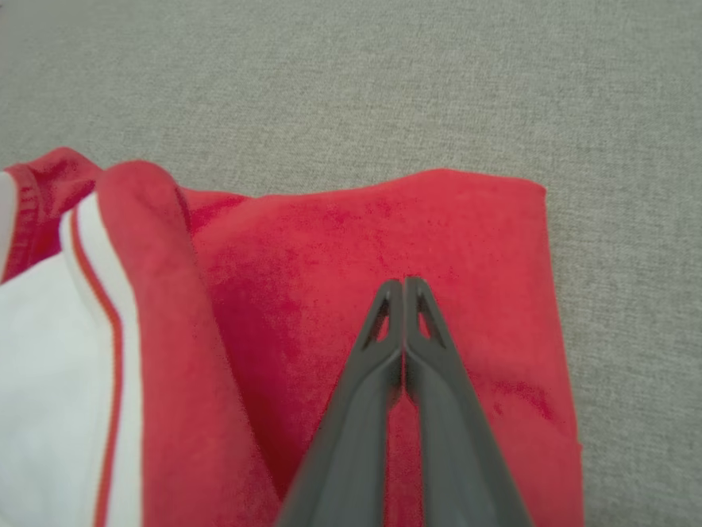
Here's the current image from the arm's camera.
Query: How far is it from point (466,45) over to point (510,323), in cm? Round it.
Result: Looks like 15 centimeters.
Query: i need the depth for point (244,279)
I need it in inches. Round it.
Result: About 6 inches.
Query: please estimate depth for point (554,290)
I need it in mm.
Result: 133 millimeters.
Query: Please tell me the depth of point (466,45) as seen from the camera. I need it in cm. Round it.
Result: Approximately 19 centimeters.
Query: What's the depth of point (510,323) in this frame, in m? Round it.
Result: The camera is 0.12 meters from point (510,323).
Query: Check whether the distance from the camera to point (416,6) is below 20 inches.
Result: Yes
